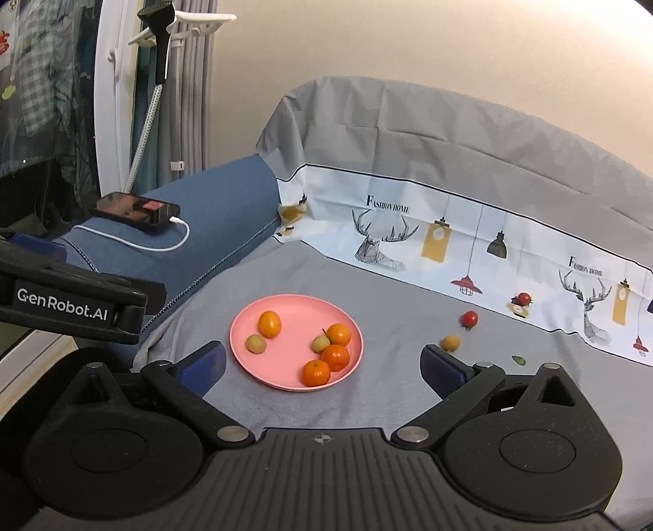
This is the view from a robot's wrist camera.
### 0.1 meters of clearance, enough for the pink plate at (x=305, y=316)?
no

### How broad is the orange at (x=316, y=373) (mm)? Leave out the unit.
39

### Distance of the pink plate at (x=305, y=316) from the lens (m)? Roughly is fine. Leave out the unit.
0.51

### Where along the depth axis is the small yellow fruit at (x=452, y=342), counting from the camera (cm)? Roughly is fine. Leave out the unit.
48

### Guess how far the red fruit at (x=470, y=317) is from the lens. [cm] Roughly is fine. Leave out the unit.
54

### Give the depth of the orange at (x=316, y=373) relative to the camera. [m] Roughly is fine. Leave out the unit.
0.39

